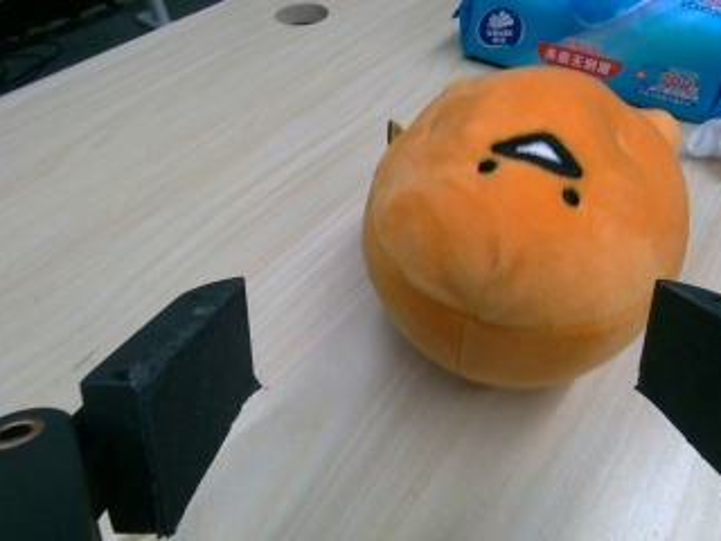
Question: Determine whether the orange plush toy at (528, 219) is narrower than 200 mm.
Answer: Yep.

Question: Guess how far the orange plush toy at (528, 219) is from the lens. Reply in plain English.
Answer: 141 mm, roughly.

